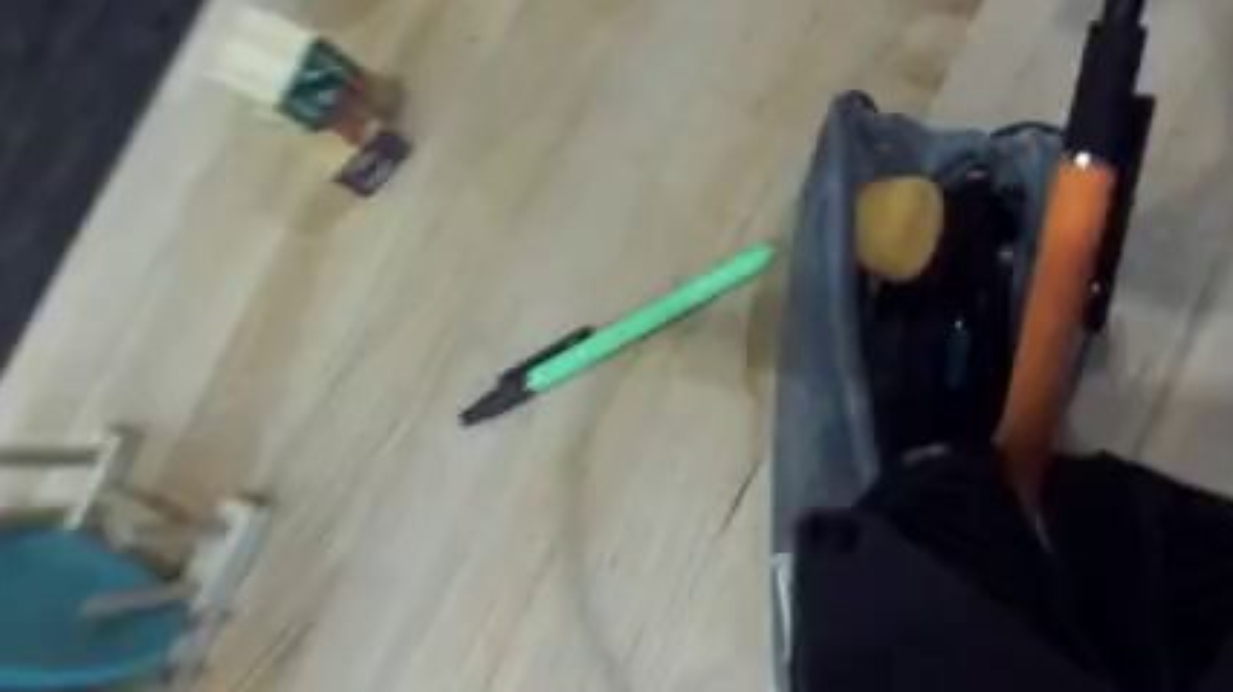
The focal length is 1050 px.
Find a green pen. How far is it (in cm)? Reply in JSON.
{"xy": [586, 348], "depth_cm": 43.0}
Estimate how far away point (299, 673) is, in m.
0.44
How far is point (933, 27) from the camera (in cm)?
44.1
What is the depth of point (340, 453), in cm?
44.4
